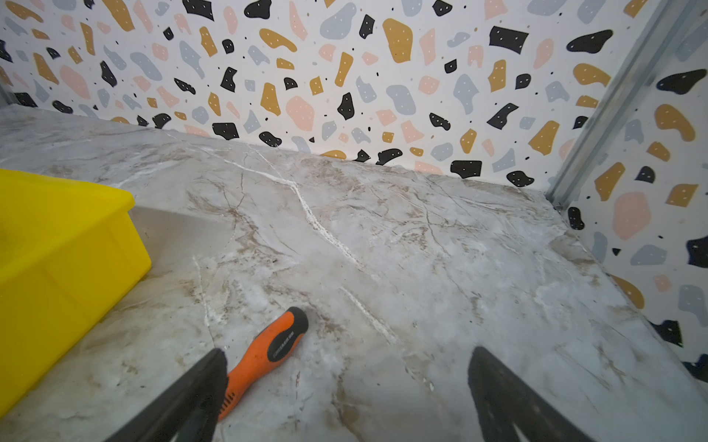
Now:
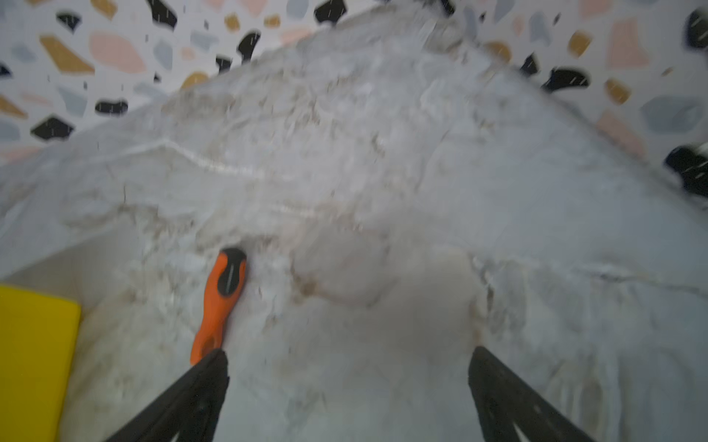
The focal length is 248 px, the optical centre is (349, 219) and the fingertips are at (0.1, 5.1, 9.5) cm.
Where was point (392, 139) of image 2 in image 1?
[496, 312]
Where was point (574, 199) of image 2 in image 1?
out of view
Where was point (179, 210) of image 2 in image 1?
[271, 243]
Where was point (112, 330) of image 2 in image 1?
[156, 308]
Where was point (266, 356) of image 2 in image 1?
out of view
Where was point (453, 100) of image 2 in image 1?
[574, 314]
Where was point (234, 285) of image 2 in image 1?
[283, 353]
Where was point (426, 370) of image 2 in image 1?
out of view
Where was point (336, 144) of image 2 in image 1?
[434, 278]
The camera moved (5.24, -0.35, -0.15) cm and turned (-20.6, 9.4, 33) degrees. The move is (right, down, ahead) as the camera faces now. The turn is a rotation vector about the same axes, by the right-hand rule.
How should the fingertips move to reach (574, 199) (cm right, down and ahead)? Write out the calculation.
Same point in image 1: out of view, so can't triangulate
Depth ≈ 19.4 cm
Right of the camera = (x − centre x) × depth ÷ focal length = (574 − 349) × 19.4 ÷ 248 = 17.6 cm
Down from the camera = (y − centre y) × depth ÷ focal length = (199 − 219) × 19.4 ÷ 248 = -1.6 cm
Offset = (right, down, depth) − fingertips = (17.6, -1.6, 19.4) − (0.1, 5.1, 9.5) = (17.5, -6.7, 9.9) cm
Between the fingers? no
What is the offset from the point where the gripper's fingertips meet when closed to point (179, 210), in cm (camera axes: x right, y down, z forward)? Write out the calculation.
Same point in image 1: (271, 243)
Lens distortion: small
Without the rotation = (271, 243) rotated by (20.6, -9.4, -33) degrees = (228, 210)
Shift in x = 228 − 179 = 49 px
Pixels from centre = 228 − 349 = -121 px
Depth = (focal length × move right − pixels from centre × move ahead) ÷ shift = (248 × 5.24 − (-121) × (-0.15)) ÷ 49 = (1299.52 − 18.15) ÷ 49 = 1281.37 ÷ 49 = 26.2 cm
Right of the camera = (x − centre x) × depth ÷ focal length = (179 − 349) × 26.2 ÷ 248 = -18.0 cm
Down from the camera = (y − centre y) × depth ÷ focal length = (210 − 219) × 26.2 ÷ 248 = -1.0 cm
Offset = (right, down, depth) − fingertips = (-18.0, -1.0, 26.2) − (0.1, 5.1, 9.5) = (-18.1, -6.1, 16.7) cm
Between the fingers? no
